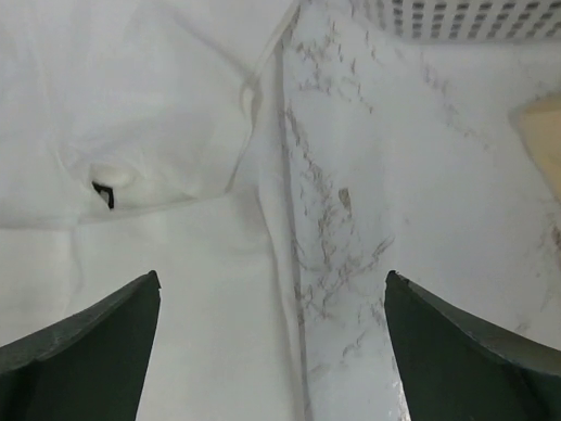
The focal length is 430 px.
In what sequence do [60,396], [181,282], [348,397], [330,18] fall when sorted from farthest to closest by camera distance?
[330,18], [181,282], [348,397], [60,396]

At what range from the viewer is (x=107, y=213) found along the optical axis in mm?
301

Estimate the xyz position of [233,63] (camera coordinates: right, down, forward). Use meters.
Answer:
(-0.034, -0.105, 0.308)

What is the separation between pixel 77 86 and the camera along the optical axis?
1.066 ft

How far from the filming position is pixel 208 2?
0.32 m

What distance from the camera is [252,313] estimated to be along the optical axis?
0.27m

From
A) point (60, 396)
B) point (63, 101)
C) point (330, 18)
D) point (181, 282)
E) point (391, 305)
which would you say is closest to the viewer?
point (60, 396)

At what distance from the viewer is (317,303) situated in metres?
0.27

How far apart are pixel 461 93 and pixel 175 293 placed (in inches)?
9.04

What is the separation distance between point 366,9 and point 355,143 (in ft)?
0.28

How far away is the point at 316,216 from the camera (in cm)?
27.7

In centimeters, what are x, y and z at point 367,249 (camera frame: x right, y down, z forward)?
(5.5, 2.4, 26.8)

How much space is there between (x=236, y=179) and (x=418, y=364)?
0.649ft

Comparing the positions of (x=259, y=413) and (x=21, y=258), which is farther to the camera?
(x=21, y=258)

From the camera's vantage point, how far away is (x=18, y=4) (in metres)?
0.35

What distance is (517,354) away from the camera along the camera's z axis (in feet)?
0.26

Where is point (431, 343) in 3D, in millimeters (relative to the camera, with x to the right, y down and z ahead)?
(38, 34, 106)

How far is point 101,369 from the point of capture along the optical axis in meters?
0.10

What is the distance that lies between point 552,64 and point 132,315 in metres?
0.29

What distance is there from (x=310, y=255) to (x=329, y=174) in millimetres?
55

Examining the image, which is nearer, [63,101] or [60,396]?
[60,396]

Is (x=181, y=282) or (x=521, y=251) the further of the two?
(x=181, y=282)
